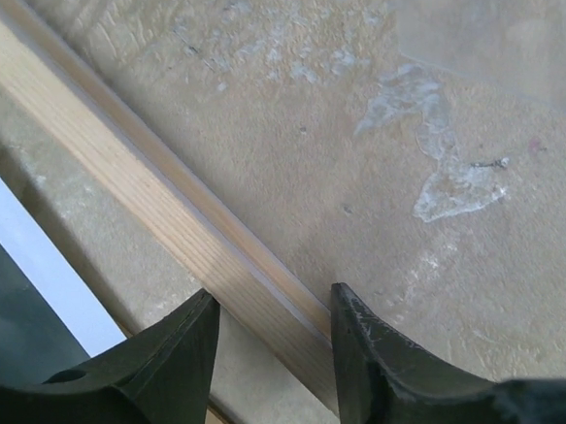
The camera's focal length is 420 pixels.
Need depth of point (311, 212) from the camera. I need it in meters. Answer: About 0.149 meters
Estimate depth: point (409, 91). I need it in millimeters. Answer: About 142 millimeters
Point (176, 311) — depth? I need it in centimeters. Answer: About 11.4 centimeters
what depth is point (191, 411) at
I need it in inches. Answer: About 4.1 inches
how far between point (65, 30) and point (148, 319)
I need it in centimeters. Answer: About 10.5 centimeters
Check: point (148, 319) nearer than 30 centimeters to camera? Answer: Yes
